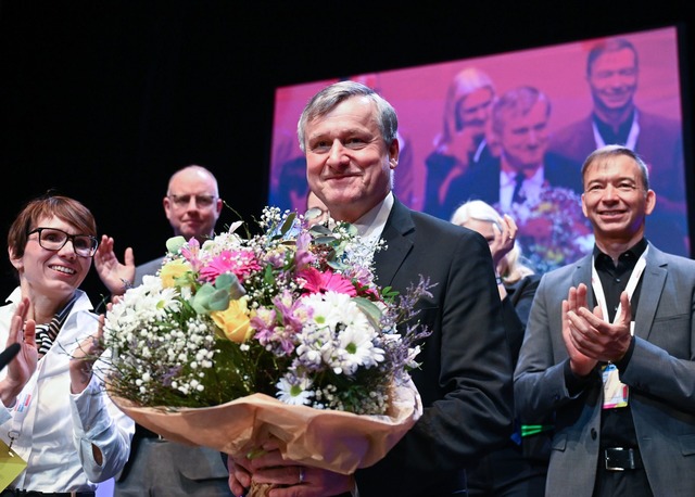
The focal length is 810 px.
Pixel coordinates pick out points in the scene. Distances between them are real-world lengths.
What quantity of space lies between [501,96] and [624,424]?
3.05 metres

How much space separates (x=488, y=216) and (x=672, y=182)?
1.42 m

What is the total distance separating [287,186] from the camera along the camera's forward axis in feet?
20.4

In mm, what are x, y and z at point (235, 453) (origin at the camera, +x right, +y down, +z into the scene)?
(-225, 410, 1623)

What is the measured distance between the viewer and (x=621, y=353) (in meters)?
2.74

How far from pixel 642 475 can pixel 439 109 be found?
3418 mm

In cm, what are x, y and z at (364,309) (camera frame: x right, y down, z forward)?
(3, 12, 163)

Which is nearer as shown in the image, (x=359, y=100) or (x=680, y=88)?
(x=359, y=100)

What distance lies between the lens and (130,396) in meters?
1.67

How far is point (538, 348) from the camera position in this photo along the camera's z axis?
318cm

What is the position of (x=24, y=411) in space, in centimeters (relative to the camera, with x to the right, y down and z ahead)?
(-105, 53, 262)

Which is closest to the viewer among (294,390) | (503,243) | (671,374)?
(294,390)

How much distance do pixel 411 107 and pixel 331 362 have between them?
4468 mm

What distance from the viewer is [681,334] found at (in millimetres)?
2928

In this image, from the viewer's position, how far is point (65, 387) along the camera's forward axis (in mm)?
2707

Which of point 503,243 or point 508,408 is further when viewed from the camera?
point 503,243

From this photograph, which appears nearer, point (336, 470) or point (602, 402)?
point (336, 470)

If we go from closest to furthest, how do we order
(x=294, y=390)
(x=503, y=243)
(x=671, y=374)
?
(x=294, y=390) < (x=671, y=374) < (x=503, y=243)

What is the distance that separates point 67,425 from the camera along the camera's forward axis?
8.68ft

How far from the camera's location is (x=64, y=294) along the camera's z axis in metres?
2.84

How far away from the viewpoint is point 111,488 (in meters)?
3.42

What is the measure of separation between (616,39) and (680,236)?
1.32 m

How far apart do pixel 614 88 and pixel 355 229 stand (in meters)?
3.70
